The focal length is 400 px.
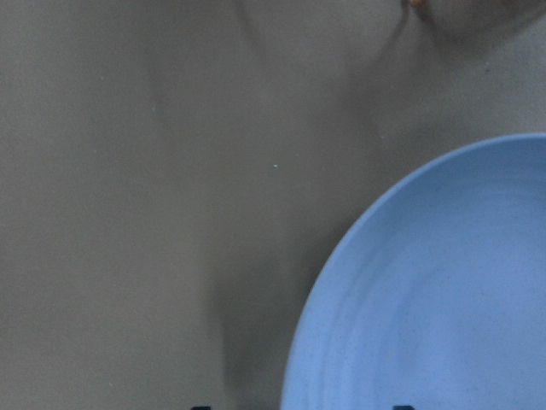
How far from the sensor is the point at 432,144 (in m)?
0.188

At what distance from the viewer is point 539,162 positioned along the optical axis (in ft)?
0.570

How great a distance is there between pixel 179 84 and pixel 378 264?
0.117 m

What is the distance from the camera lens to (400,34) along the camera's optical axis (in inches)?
7.48

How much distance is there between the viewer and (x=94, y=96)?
0.169 metres

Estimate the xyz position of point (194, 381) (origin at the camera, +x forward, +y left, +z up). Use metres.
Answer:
(0.167, 0.033, -0.073)

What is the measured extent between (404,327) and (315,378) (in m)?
0.048

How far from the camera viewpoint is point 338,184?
0.593 feet

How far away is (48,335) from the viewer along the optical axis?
160mm

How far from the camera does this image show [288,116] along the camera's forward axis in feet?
0.590

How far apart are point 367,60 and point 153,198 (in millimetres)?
117

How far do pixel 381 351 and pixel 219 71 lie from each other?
0.471ft

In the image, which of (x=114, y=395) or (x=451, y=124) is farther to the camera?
(x=451, y=124)

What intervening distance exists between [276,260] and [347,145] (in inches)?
2.43

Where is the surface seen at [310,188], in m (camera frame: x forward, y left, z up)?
(0.179, -0.017, 0.008)

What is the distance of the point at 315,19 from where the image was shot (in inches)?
7.28

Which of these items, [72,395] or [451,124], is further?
[451,124]

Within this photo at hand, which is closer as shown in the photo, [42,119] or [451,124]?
[42,119]

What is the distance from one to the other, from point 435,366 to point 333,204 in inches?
3.38

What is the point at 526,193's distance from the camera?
183 millimetres

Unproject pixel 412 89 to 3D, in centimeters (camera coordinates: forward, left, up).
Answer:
(18.9, -6.7, 5.6)
